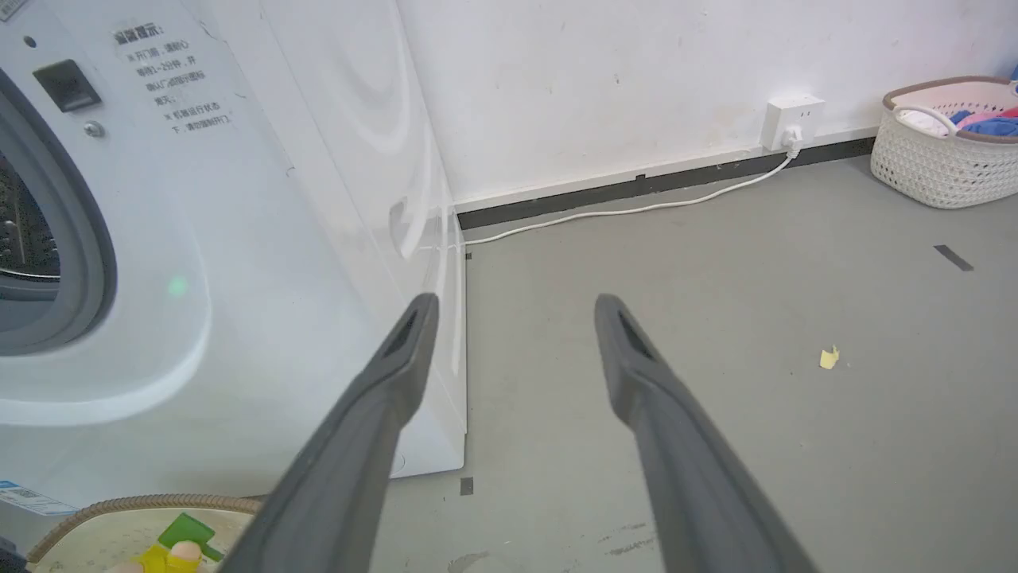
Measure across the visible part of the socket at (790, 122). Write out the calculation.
Real size ~ 10.4 cm
Edges: (765, 117), (816, 128)
Apparent size = sqrt((816 - 765)**2 + (128 - 117)**2) = 52 px
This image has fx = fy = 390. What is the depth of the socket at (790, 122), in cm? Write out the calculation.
Distance from the camera = focal length * real size / apparent size = 390 * 10.4 / 52 = 78.0 cm
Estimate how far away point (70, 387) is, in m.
0.335
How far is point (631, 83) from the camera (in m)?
0.696
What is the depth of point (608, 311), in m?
0.101
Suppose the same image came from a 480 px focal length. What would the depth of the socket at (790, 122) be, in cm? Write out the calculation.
Distance from the camera = focal length * real size / apparent size = 480 * 10.4 / 52 = 96.0 cm
